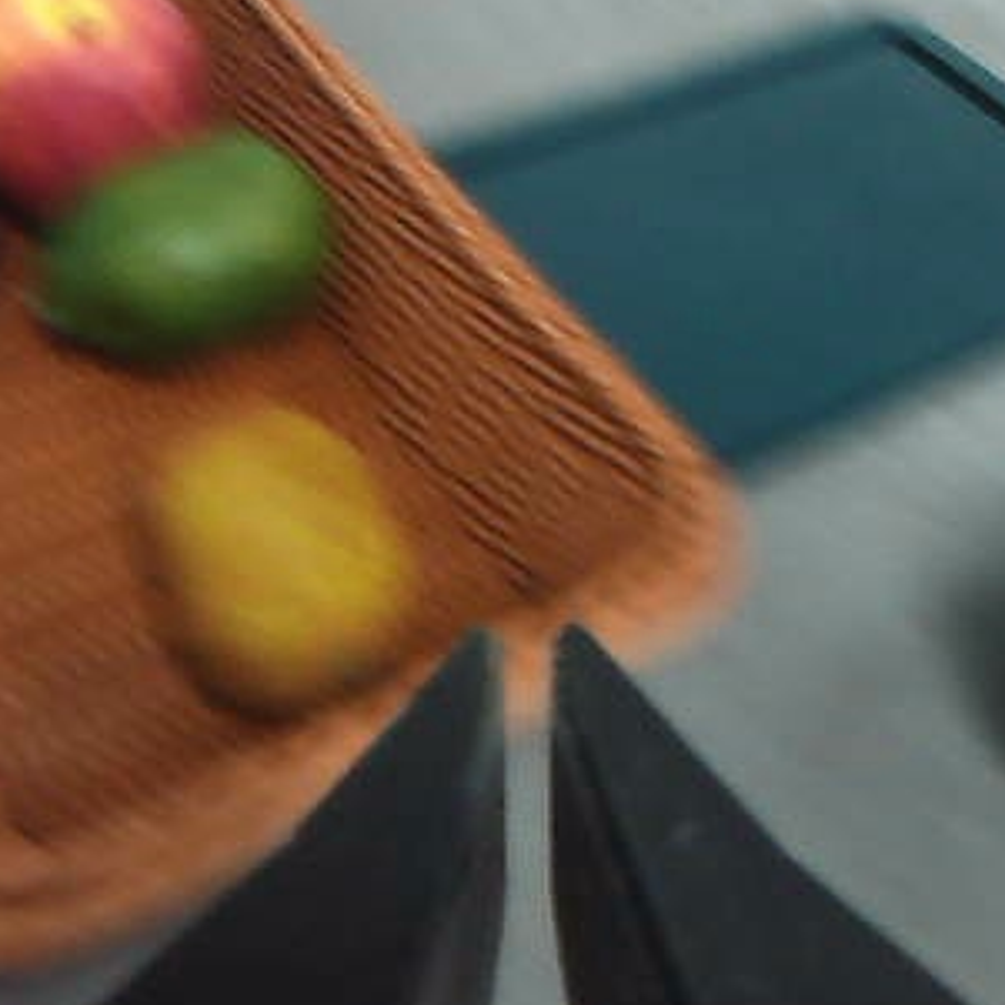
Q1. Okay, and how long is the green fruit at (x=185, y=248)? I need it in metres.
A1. Roughly 0.080 meters

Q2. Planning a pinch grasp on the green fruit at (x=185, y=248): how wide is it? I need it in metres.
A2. Roughly 0.052 meters

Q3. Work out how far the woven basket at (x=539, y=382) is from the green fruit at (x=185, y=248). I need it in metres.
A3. Roughly 0.101 meters

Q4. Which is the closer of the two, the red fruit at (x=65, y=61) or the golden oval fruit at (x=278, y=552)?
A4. The golden oval fruit

